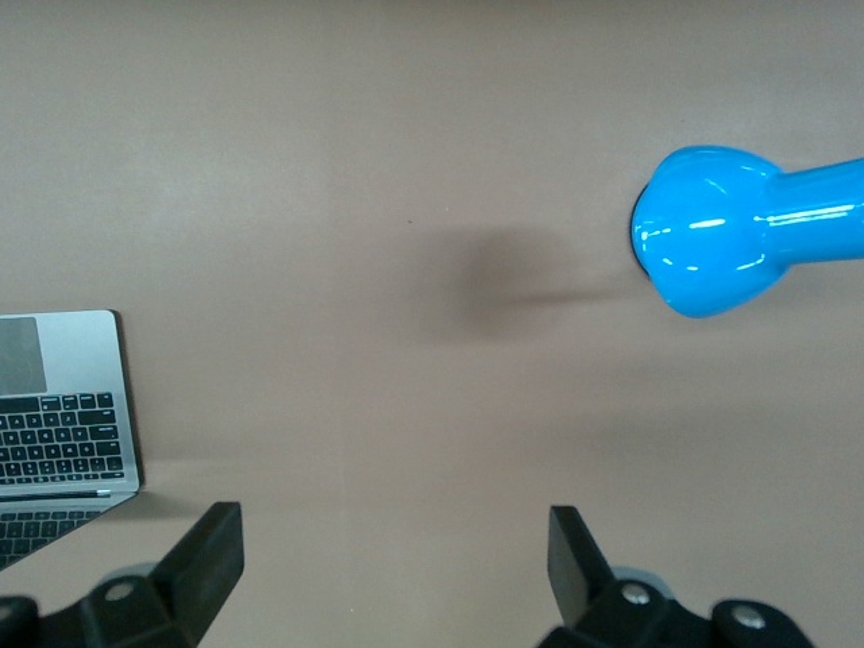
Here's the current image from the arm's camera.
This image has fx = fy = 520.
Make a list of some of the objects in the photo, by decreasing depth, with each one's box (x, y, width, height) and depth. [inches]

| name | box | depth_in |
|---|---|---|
| silver laptop | [0, 310, 142, 258] | 23.0 |
| blue desk lamp | [632, 146, 232, 171] | 12.5 |

